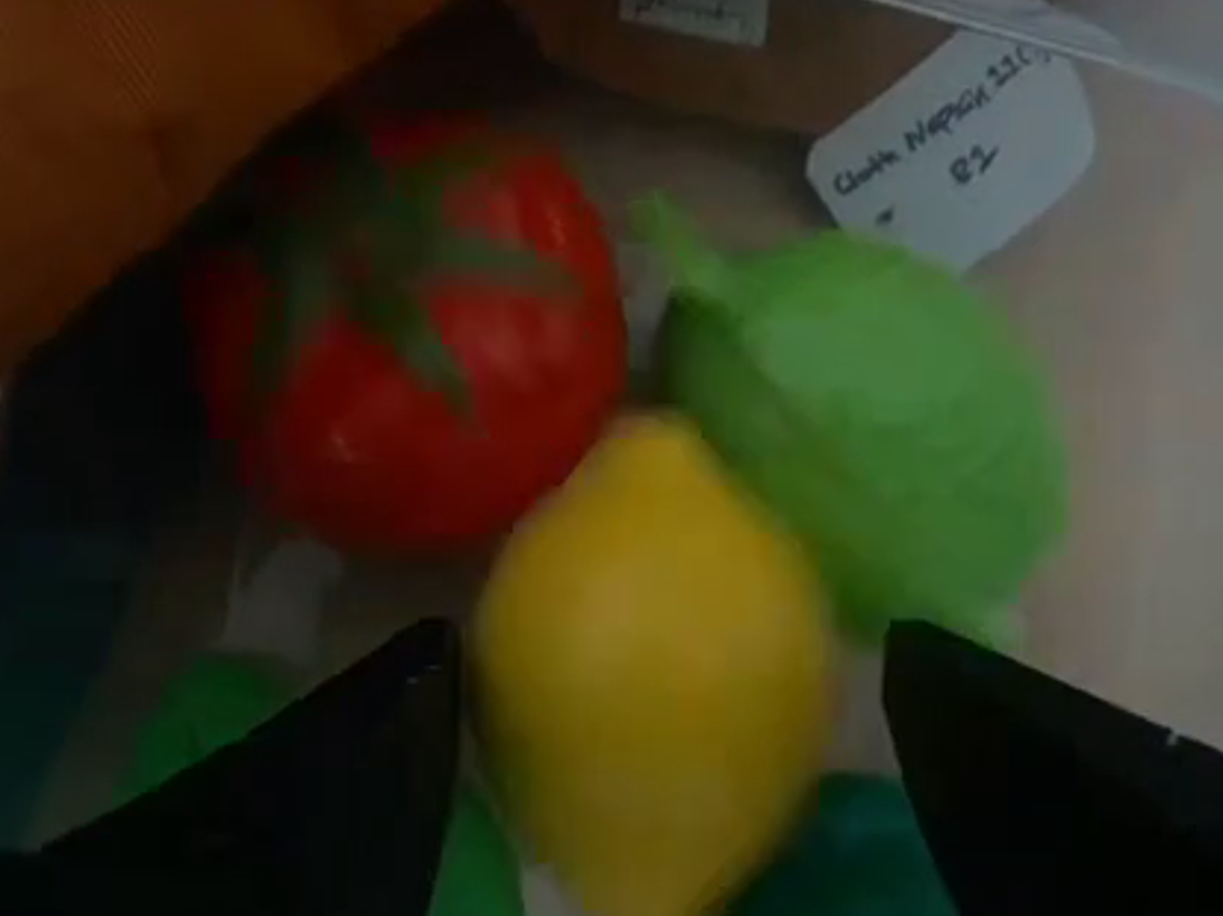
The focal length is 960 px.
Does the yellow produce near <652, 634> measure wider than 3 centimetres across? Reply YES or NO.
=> YES.
